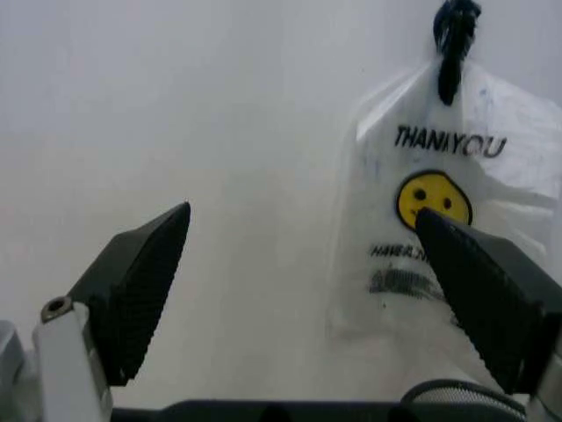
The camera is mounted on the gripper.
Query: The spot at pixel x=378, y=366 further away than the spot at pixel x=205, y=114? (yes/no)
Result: yes
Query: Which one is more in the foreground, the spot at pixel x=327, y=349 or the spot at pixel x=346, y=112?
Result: the spot at pixel x=346, y=112
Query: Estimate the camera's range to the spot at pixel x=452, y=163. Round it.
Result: approximately 0.44m
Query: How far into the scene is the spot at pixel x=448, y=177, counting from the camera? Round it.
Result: approximately 0.45m
